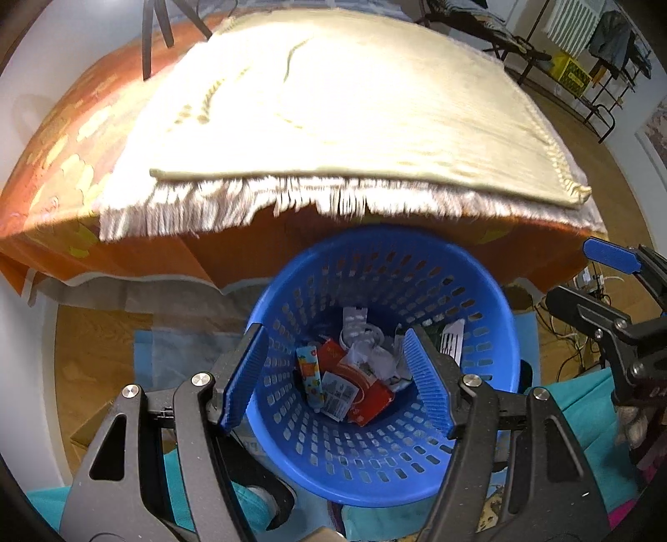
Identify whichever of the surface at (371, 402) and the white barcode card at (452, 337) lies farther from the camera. The surface at (371, 402)
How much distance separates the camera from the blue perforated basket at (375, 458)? 221 millimeters
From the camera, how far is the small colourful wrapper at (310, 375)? 371 millimeters
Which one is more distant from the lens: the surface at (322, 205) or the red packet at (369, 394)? The red packet at (369, 394)
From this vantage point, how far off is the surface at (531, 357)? 439 millimeters
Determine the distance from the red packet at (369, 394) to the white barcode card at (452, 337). 152 millimeters
